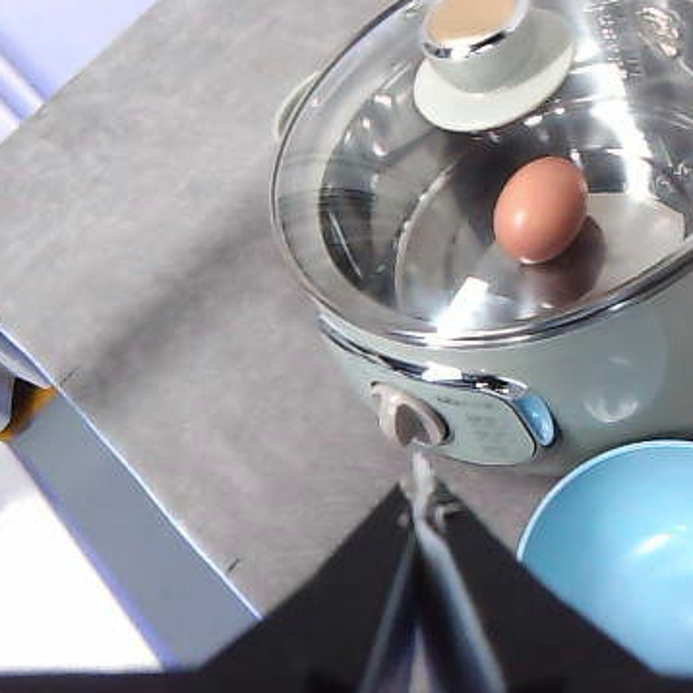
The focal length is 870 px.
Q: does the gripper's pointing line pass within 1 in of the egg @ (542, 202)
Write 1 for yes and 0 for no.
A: 0
